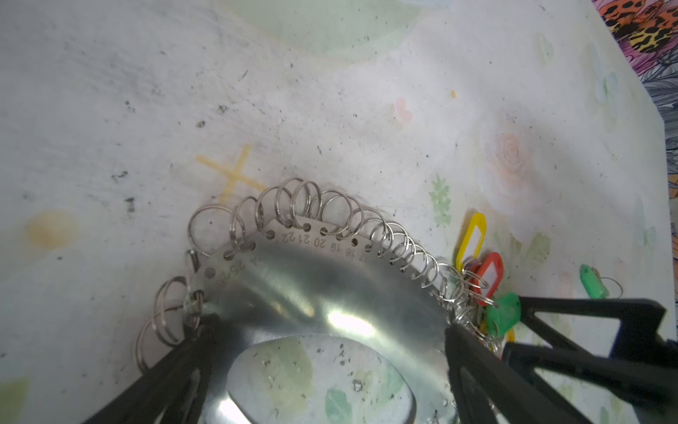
**Question:** Compare pixel (100, 324) with pixel (556, 106): which one is closer to the camera?
(1) pixel (556, 106)
(2) pixel (100, 324)
**Answer:** 2

**Question:** Can you measure pixel (598, 122) to pixel (300, 325)?
(1) 47.8 cm
(2) 99.3 cm
**Answer:** 1

**Question:** What distance is there between pixel (344, 236) and pixel (100, 324)?
(1) 10.4 cm
(2) 93.9 cm
(3) 45.1 cm
(4) 21.7 cm
**Answer:** 1

**Question:** What depth does the camera see pixel (344, 236) at?
(1) 6.3 cm
(2) 13.0 cm
**Answer:** 2

**Question:** Quick one: depth of pixel (179, 131)?
(1) 36.8 cm
(2) 5.4 cm
(3) 19.4 cm
(4) 10.3 cm
**Answer:** 4

**Question:** Estimate how far from the lens pixel (300, 325) is.
(1) 11.5 cm
(2) 18.4 cm
**Answer:** 1

**Question:** Does pixel (284, 271) or pixel (598, 122) sit farther from the camera?
(1) pixel (598, 122)
(2) pixel (284, 271)
**Answer:** 1

**Question:** how far is pixel (556, 106) from pixel (284, 271) in real life
(1) 35.8 cm
(2) 10.6 cm
(3) 19.5 cm
**Answer:** 1

